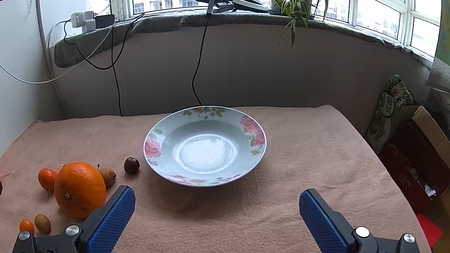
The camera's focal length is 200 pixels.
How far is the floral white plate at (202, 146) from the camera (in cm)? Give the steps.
True size: about 17.5 cm
Edges: (143, 146), (266, 146)
Apparent size = 266 - 143 = 123 px
Distance from the camera = focal length * true size / apparent size = 200 * 17.5 / 123 = 28.5 cm
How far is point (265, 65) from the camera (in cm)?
50.3
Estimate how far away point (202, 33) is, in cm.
44.8
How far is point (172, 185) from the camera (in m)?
0.256
